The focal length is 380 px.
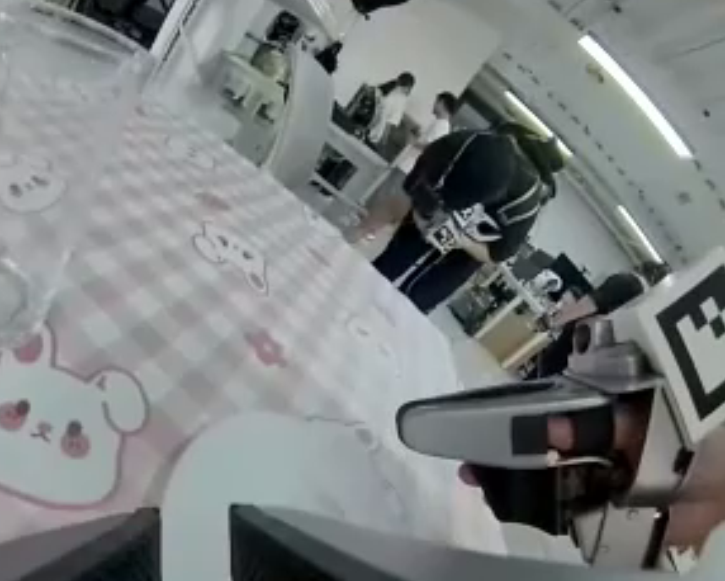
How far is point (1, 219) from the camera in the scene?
8.2cm

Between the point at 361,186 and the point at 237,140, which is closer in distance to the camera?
the point at 237,140

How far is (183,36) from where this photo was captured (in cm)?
126.8

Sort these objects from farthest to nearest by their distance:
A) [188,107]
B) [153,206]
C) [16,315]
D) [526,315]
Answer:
[526,315]
[188,107]
[153,206]
[16,315]

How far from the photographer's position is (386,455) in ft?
0.936

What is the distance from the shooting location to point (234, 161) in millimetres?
559

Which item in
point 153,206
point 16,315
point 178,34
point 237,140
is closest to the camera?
point 16,315

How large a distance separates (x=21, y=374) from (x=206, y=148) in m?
0.483

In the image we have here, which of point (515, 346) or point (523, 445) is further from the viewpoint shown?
point (515, 346)

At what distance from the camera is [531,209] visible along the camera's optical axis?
54.42 inches

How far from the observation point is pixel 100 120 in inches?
3.55

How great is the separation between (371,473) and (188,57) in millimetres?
1637

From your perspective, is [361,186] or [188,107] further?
[361,186]

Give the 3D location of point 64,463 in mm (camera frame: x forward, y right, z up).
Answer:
(105, -106, -68)

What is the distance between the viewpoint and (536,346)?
4.355 metres

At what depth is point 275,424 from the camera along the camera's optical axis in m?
0.214

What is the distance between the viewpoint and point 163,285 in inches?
8.95

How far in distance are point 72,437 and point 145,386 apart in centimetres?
4.9

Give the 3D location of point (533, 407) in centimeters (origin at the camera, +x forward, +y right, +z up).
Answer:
(18.7, 8.3, -5.2)

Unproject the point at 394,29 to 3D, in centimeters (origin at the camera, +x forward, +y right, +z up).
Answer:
(418.2, 56.7, 293.0)

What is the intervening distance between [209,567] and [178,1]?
1.787m

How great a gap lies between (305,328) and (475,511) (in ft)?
0.736

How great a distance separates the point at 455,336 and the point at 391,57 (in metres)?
3.121
